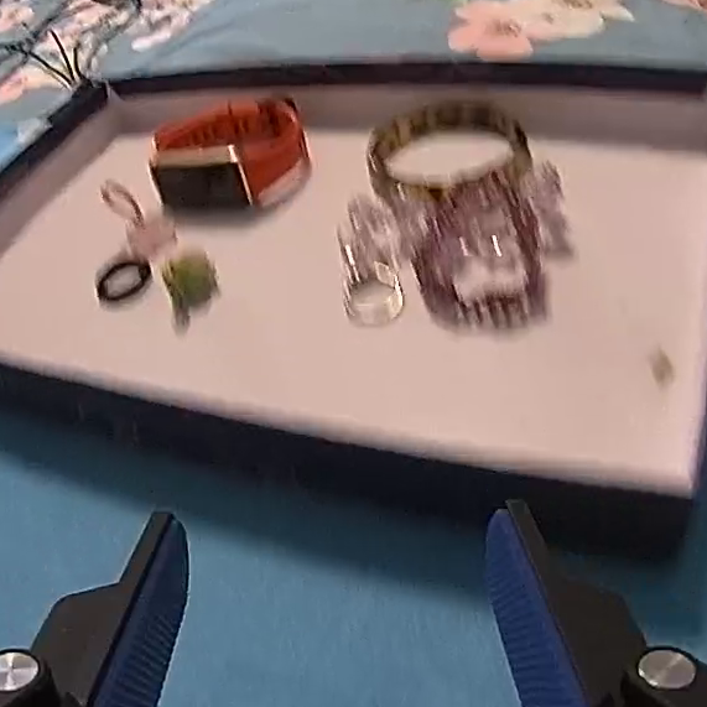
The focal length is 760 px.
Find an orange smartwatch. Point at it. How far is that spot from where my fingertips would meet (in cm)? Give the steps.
Where the fingertips would meet: pixel (339, 550), depth: about 12.9 cm
Orange smartwatch: pixel (237, 156), depth: about 28.1 cm
Forward = object depth - fingertip depth = 28.1 - 12.9 = 15.2 cm
Right of the fingertips: about -3.7 cm
Down from the fingertips: about -10.6 cm
Total distance = sqrt(forward^2 + right^2 + down^2) = sqrt(15.2^2 + (-3.7)^2 + (-10.6)^2) = 18.9 cm
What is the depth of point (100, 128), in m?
0.371
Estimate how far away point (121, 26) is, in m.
0.904
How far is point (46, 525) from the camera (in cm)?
20.6
